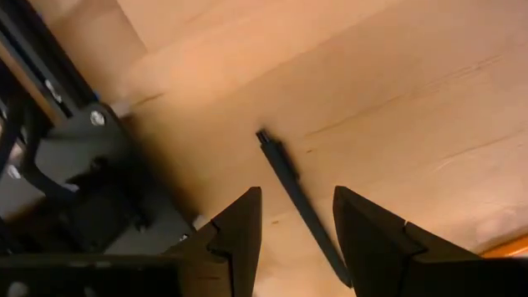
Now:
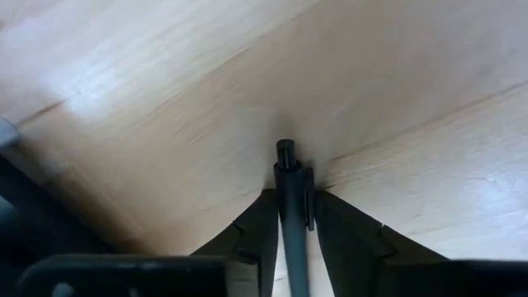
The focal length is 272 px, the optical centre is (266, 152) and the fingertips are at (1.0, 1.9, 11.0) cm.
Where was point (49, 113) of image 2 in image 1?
[152, 100]
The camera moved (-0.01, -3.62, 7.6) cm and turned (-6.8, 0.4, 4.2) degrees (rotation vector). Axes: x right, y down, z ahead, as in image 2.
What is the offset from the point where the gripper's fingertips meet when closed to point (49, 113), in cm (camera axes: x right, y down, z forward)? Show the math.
In image 1: (152, 100)
Lens distortion: small
Without the rotation = (152, 100) rotated by (6.8, -0.4, -4.2) degrees = (142, 74)
Parallax in x = 142 - 49 = 93 px
Pixels from centre = 142 - 266 = -124 px
Depth = (focal length × move right - pixels from centre × move ahead) / parallax = (272 × (-0.01) - (-124) × 7.6) / 93 = (-2.72 - (-942.4)) / 93 = 939.68 / 93 = 10.1 cm
Right of the camera ≈ -8.2 cm
Down from the camera ≈ -1.5 cm
Offset = (right, down, depth) - fingertips = (-8.2, -1.5, 10.1) - (1.0, 1.9, 11.0) = (-9.2, -3.4, -0.9) cm
Would the fingertips close on that exact spot? no
